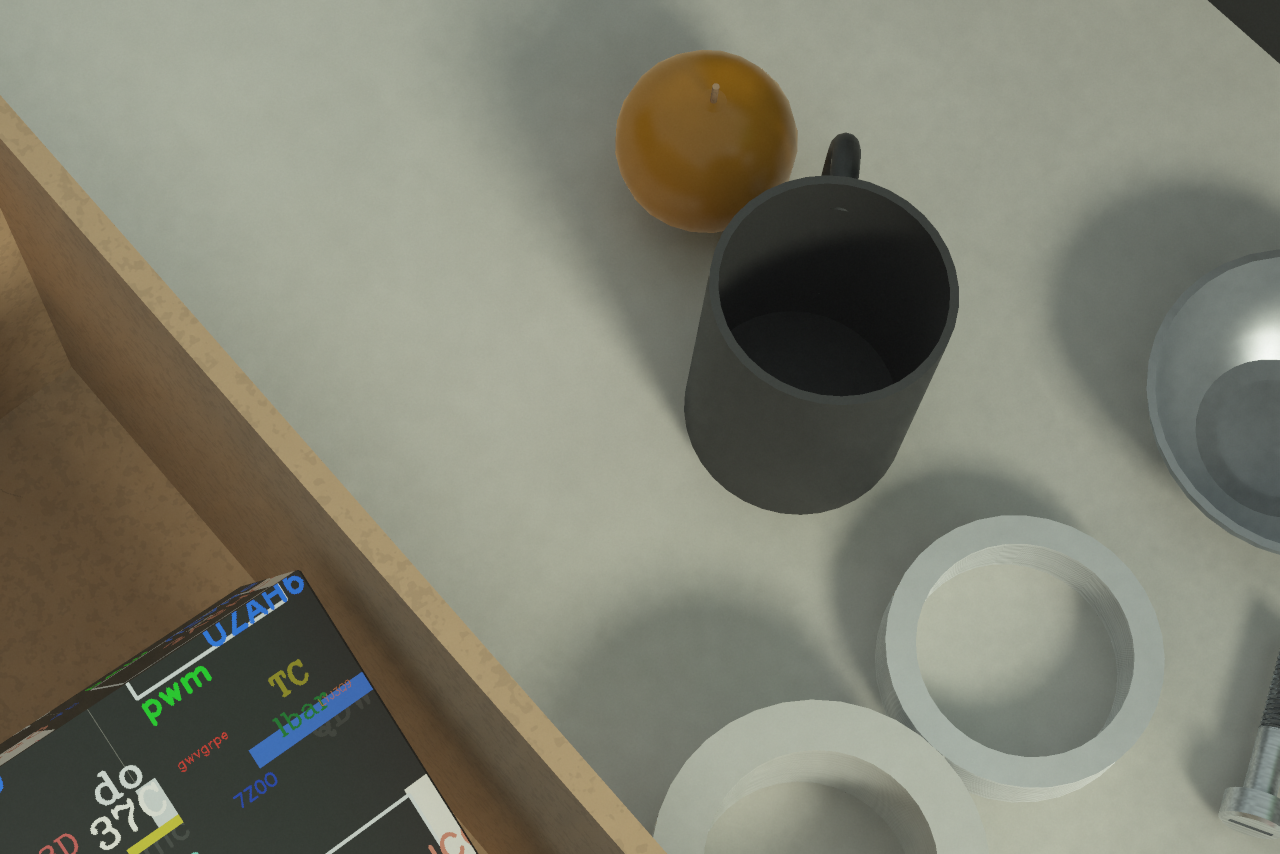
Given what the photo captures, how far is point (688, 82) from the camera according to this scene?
2.718ft

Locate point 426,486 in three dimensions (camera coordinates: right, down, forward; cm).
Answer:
(-7.7, 2.1, 83.2)

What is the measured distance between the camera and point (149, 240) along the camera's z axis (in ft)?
2.823

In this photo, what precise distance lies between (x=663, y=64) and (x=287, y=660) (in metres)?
0.312

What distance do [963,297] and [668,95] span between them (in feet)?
0.454

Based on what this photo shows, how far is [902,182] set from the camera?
2.910 ft

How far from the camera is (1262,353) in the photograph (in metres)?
0.863

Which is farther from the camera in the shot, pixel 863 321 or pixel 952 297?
pixel 863 321

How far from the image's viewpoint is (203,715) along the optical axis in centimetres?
60.7

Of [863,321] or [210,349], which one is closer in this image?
[210,349]

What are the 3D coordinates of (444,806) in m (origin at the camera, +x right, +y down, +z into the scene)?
(-0.053, 0.103, 0.632)

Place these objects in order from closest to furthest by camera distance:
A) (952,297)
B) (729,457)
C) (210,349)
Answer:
(210,349) → (952,297) → (729,457)

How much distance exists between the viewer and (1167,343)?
32.80 inches

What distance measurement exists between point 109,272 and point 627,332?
0.885ft

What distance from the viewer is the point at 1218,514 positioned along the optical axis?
801 millimetres

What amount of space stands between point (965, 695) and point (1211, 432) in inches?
5.43

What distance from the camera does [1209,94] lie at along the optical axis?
2.981 feet

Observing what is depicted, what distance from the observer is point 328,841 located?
24.28 inches

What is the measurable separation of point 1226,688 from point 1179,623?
0.028 m

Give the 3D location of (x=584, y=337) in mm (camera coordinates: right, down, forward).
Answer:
(-21, -33, 857)

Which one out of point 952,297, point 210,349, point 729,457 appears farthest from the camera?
point 729,457

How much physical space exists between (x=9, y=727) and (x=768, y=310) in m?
0.307
